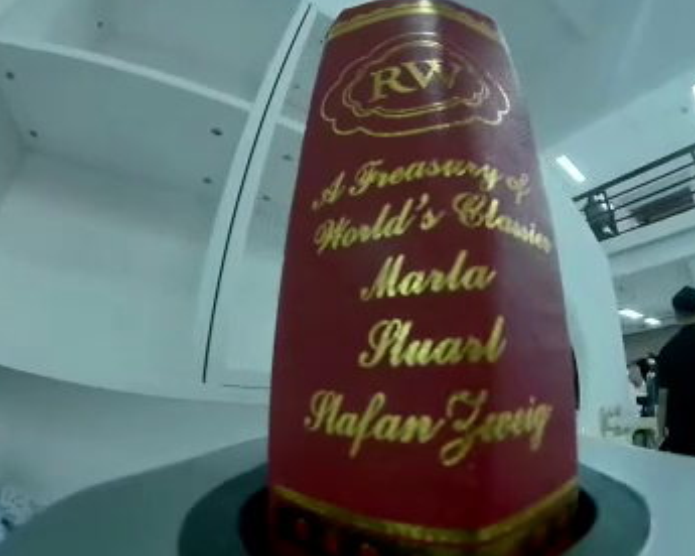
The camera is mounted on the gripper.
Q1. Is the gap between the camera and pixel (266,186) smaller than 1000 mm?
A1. Yes

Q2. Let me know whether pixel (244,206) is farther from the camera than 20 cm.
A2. Yes

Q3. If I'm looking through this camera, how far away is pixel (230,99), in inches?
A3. 13.4 in

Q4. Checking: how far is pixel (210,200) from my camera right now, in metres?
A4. 0.523 m

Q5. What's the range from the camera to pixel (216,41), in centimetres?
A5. 51.4 cm

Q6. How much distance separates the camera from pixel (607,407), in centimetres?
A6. 106.5 cm

